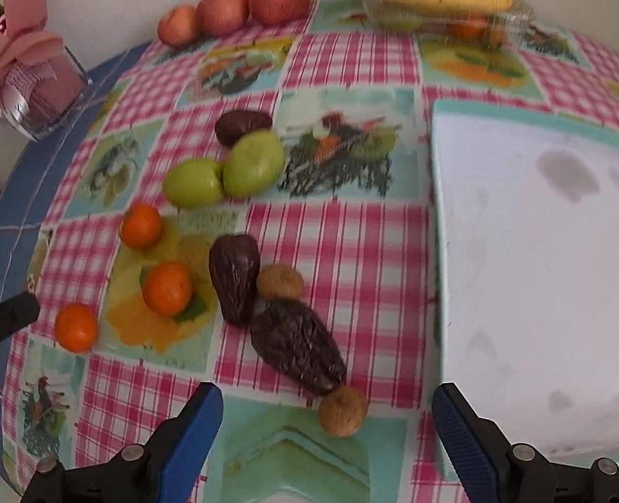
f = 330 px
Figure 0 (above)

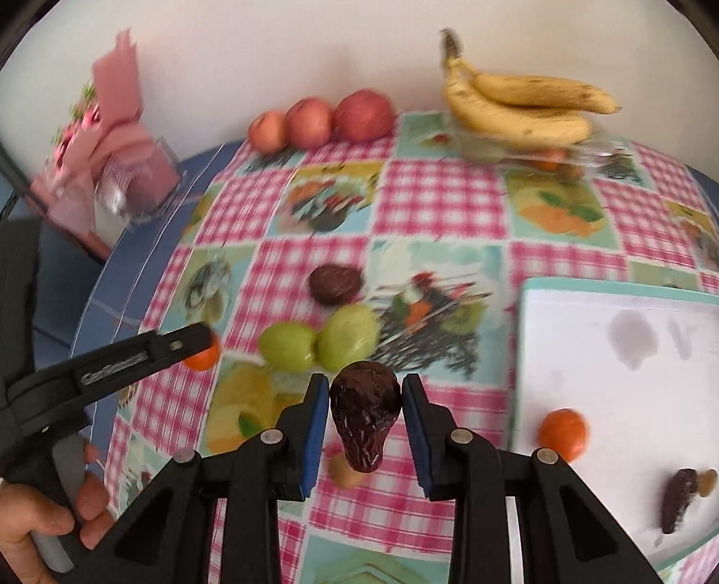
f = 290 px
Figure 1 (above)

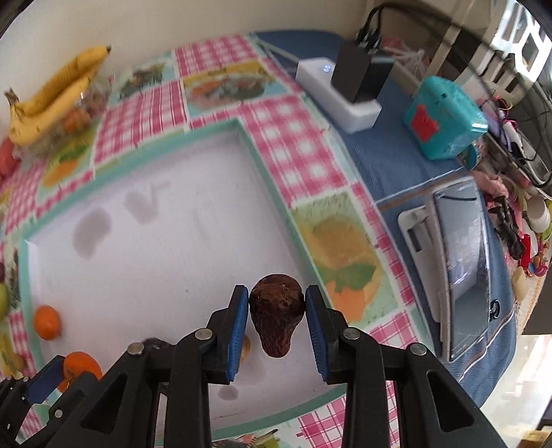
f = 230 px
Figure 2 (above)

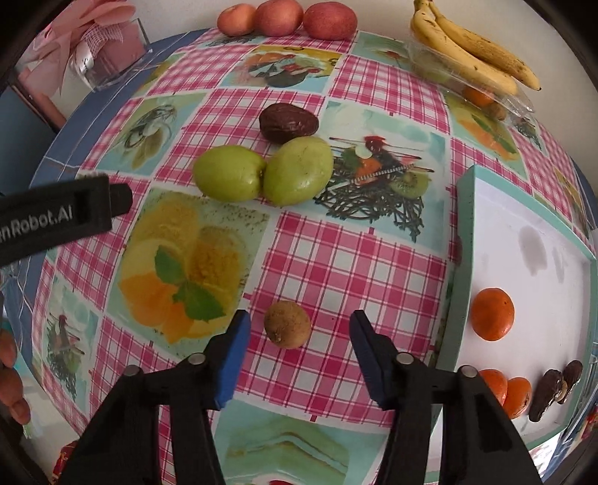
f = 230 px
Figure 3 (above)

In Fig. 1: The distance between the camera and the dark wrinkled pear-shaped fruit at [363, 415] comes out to 11 cm.
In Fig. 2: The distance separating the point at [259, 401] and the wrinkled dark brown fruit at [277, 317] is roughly 9 cm.
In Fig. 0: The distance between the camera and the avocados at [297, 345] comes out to 15 cm.
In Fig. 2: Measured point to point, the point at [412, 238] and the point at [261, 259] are 14 cm apart.
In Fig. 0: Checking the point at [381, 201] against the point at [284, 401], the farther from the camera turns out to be the point at [381, 201].
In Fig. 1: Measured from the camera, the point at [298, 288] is 26 cm away.
